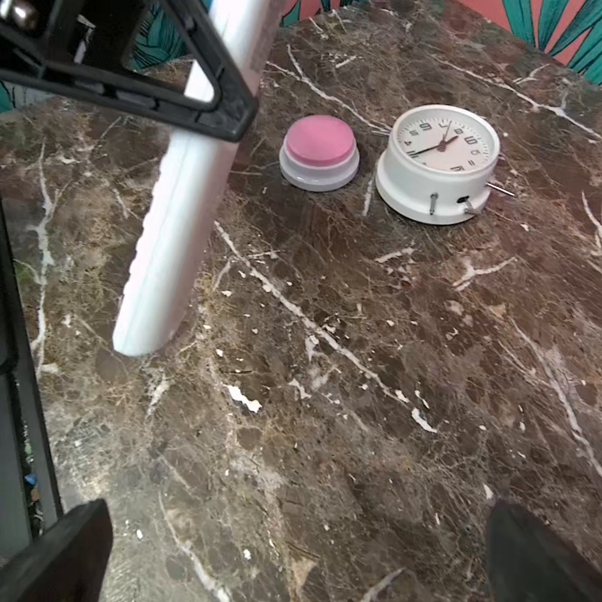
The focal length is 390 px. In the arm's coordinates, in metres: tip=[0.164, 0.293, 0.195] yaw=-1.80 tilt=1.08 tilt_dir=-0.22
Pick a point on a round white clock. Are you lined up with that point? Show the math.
Round white clock: at (437, 161)
Where the gripper would land if lowered straight down: (294, 570)
Gap right in the picture ≈ 0.137 m
Gap up in the picture ≈ 0.301 m
Picture right, in the arm's axes = (cos(yaw), sin(yaw)) = (cos(-1.80), sin(-1.80)) = (-0.227, -0.974)
Picture up, in the arm's axes = (-sin(yaw), cos(yaw)) = (0.974, -0.227)
Move = gap right × picture right + gap up × picture up = 0.137 × (-0.227, -0.974) + 0.301 × (0.974, -0.227) = (0.262, -0.202) m
Goal = tip + move = (0.164, 0.293) + (0.262, -0.202) = (0.426, 0.091) m
Length of the move = √(0.262² + (-0.202)²) = 0.331 m
Lined up (within 0.02 m)? 0.331 ≥ 0.02, so no
